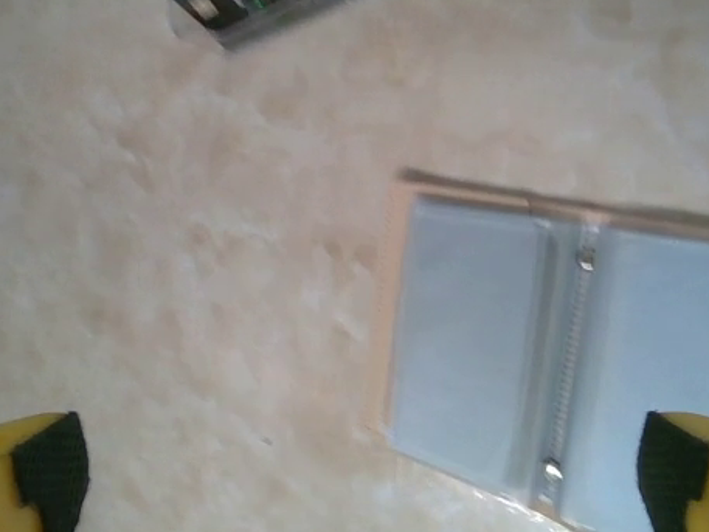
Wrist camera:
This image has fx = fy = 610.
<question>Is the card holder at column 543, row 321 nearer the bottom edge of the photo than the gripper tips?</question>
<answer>No.</answer>
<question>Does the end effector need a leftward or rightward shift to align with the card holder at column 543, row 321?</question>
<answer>Right.</answer>
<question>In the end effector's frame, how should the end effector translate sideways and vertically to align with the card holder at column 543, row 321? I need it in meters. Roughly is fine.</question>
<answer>Right 0.06 m, then down 0.05 m.</answer>
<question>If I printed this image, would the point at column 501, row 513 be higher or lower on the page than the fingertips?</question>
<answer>Lower.</answer>
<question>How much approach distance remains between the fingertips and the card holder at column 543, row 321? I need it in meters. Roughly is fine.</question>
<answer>0.10 m.</answer>
